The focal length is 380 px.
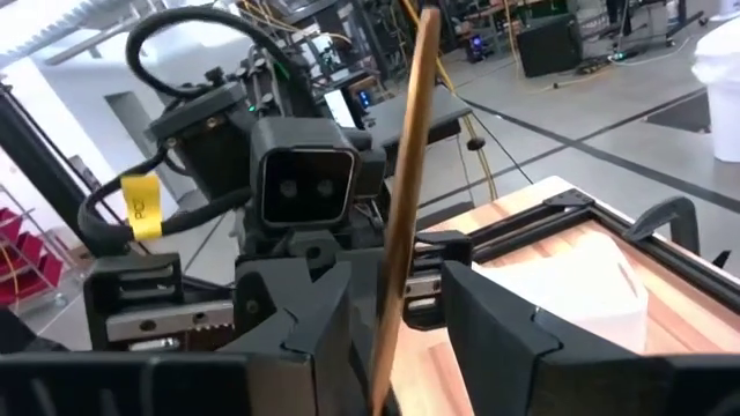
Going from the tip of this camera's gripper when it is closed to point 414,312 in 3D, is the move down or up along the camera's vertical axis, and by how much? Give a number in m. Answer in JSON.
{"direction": "down", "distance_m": 0.040}

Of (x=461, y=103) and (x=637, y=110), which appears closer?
(x=461, y=103)

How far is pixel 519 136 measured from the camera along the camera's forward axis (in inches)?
124.13

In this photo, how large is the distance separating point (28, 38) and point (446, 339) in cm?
562.7

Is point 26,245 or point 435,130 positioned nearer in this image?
point 435,130

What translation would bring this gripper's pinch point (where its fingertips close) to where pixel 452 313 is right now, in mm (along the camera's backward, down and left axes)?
(12, 8, -12)

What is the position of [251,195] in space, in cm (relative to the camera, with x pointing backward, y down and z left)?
(-21.0, -0.9, 6.5)

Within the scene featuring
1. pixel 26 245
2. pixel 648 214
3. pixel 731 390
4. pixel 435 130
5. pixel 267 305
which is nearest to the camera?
pixel 731 390

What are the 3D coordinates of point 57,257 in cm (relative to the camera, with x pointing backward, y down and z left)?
(-398.0, 49.1, 332.1)

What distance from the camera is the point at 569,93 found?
3.62 m

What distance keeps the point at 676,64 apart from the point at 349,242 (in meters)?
4.13

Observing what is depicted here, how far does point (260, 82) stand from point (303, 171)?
9.3 centimetres

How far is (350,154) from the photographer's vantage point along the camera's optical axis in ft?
0.61

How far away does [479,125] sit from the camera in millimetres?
3736

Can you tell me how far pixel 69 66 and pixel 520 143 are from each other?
17.249 feet

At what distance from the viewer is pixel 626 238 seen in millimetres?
526

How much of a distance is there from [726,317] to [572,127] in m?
2.90

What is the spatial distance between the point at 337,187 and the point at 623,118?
10.493 feet

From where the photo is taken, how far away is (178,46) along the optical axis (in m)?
4.40

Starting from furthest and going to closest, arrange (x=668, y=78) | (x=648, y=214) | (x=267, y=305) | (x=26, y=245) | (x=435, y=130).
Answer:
1. (x=26, y=245)
2. (x=668, y=78)
3. (x=435, y=130)
4. (x=648, y=214)
5. (x=267, y=305)

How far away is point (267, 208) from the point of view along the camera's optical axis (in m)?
0.19

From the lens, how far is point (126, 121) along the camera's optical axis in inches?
192.89

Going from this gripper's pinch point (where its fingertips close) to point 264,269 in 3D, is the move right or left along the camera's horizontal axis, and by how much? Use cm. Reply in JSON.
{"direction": "left", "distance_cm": 5.5}

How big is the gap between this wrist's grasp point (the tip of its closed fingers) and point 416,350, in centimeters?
45.5

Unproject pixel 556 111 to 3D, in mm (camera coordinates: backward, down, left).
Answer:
(-3348, -896, -1701)

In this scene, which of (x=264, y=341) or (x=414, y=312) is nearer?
(x=264, y=341)

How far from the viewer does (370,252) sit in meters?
0.18
